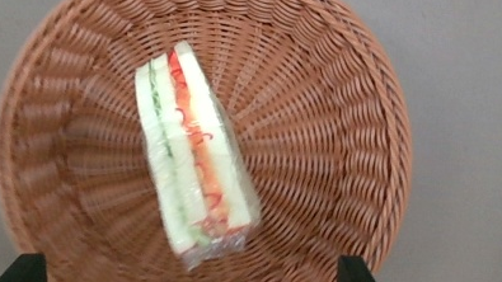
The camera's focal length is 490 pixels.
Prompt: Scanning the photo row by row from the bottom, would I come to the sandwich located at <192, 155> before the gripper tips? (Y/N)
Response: N

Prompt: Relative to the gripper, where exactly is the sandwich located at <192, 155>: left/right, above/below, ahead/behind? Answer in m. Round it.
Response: Left by 0.01 m / up by 0.00 m / forward by 0.13 m

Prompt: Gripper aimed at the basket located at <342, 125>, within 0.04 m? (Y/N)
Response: N

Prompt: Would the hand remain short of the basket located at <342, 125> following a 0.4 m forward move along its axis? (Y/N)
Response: N

